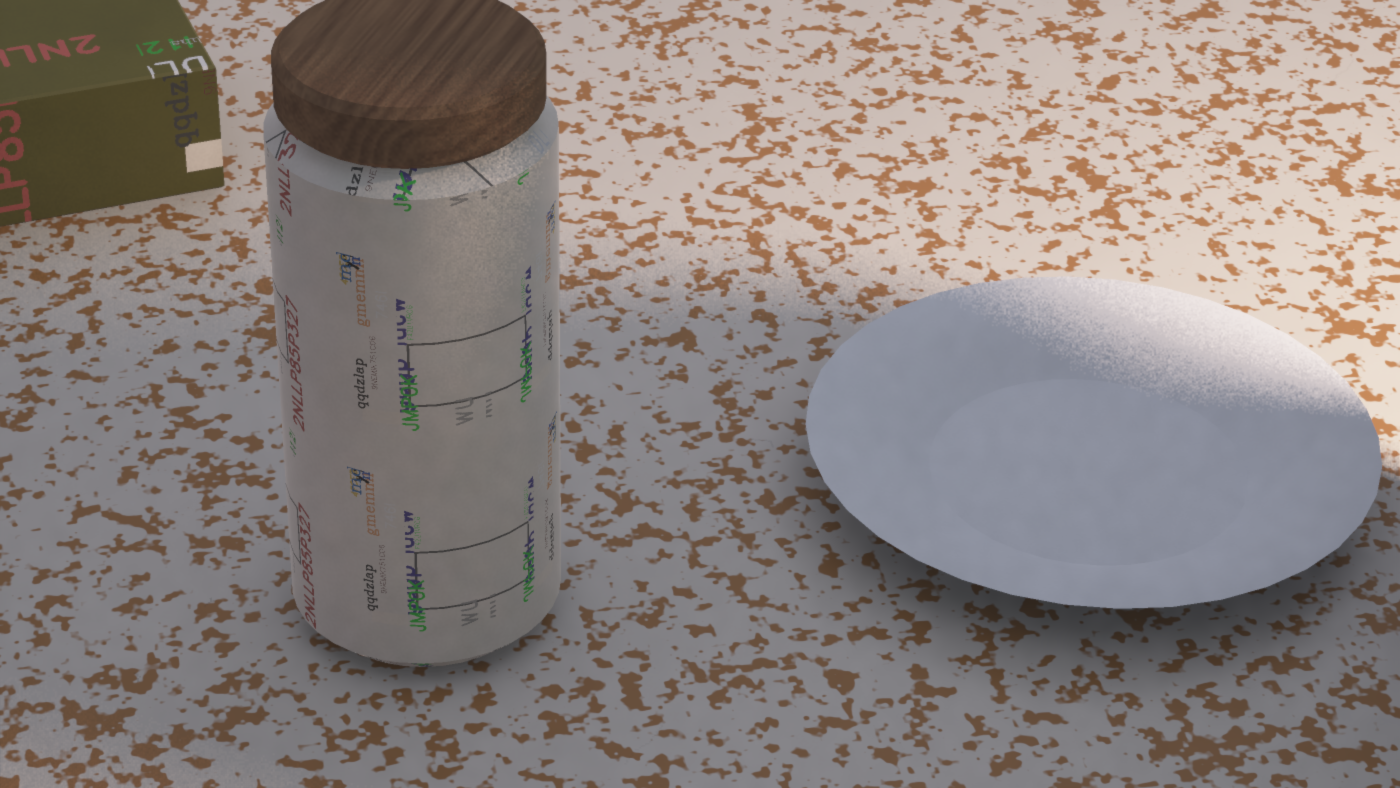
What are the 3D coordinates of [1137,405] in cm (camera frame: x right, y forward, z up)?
(11.6, 87.3, -0.3)

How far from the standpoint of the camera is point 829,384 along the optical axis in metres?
0.857

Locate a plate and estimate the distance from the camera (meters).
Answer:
(1093,442), 0.858 meters

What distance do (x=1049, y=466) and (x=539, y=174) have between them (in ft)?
0.628

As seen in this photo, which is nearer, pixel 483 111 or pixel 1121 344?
pixel 483 111

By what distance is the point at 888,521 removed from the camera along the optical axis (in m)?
0.810

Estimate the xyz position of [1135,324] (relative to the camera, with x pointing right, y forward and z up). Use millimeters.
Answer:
(117, 890, 19)

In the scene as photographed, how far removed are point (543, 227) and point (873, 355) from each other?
0.165m

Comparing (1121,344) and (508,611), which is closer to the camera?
(508,611)

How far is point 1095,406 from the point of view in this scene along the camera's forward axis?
0.872m

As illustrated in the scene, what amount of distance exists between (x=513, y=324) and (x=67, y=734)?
143 millimetres

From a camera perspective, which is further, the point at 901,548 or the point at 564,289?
the point at 564,289

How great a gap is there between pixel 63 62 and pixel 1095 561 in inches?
13.13

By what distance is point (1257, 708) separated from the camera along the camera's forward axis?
0.777m

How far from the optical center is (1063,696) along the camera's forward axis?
78.0cm

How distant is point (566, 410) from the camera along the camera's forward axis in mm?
873

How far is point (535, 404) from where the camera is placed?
75.2 centimetres

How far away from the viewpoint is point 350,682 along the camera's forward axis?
77.9 centimetres
